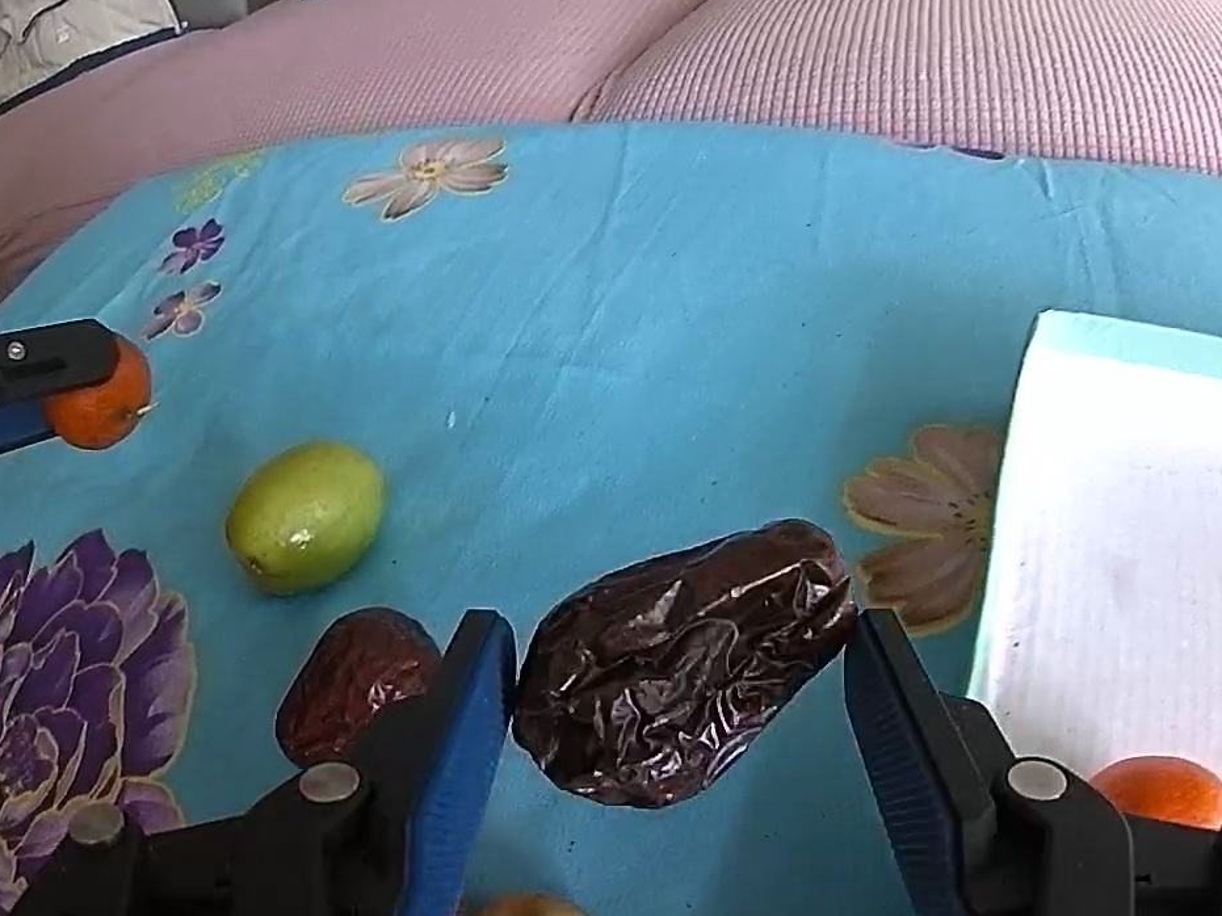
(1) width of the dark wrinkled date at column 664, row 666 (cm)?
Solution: 3.2cm
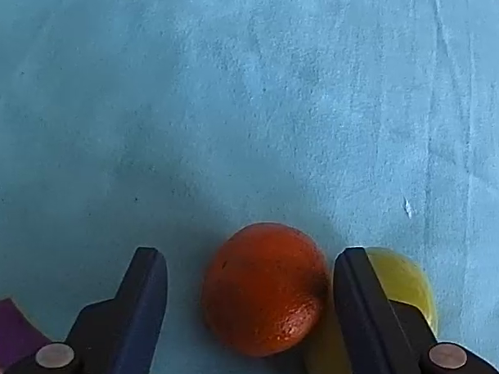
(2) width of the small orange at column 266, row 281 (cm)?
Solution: 3.1cm
